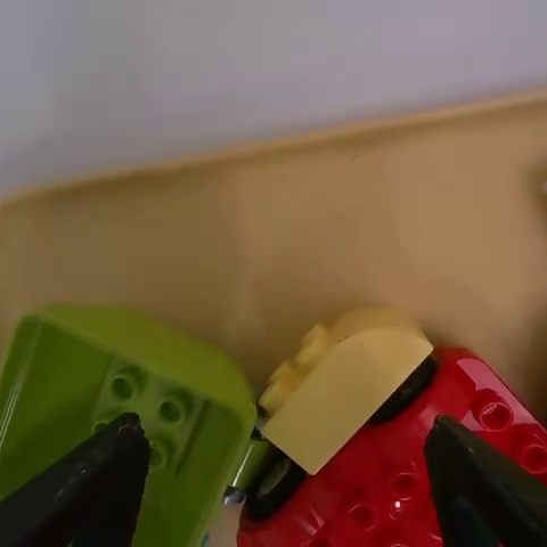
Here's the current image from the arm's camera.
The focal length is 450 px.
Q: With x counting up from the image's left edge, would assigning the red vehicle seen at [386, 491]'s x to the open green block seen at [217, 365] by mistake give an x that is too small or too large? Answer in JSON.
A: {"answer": "too large"}
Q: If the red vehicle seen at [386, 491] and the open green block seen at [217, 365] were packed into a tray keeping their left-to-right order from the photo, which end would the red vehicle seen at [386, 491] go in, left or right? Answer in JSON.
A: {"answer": "right"}
